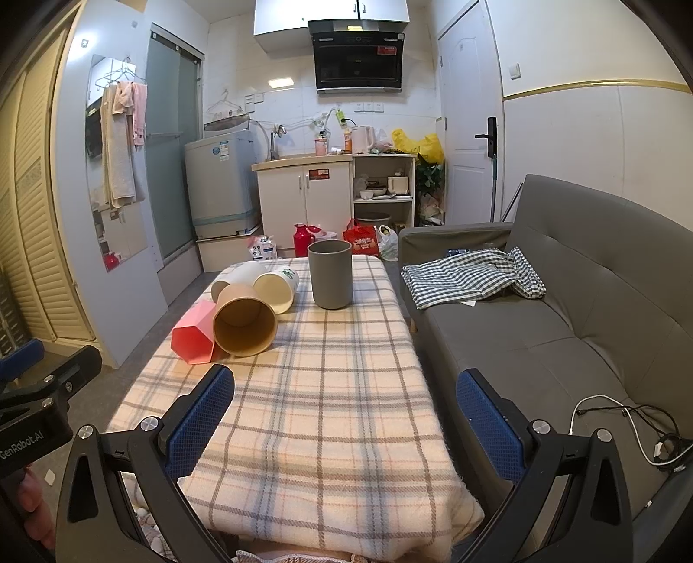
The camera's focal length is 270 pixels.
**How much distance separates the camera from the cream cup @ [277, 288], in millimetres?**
~434 millimetres.

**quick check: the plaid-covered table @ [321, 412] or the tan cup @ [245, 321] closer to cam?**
The plaid-covered table.

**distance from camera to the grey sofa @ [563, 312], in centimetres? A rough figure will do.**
~68 centimetres.

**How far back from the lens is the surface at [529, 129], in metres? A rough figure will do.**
~0.86 metres.

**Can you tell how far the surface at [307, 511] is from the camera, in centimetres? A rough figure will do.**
~16 centimetres.

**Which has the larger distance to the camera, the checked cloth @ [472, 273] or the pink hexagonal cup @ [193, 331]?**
The checked cloth.

